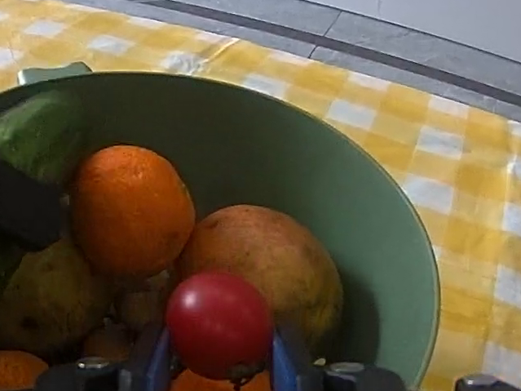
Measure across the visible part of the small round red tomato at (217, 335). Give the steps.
True span ≈ 2.5 cm
Opposite edges: (212, 380), (225, 273)
Span in the image = √((225 − 212)² + (380 − 273)²) = 108 px
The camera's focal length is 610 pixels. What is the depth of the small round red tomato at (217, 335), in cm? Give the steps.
Distance from the camera = focal length × true span ÷ span in the image = 610 × 2.5 ÷ 108 = 14.1 cm
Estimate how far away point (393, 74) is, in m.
1.313
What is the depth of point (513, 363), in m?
0.246
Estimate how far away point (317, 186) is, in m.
0.238
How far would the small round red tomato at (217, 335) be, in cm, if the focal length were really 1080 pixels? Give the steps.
Distance from the camera = focal length × true span ÷ span in the image = 1080 × 2.5 ÷ 108 = 25.0 cm
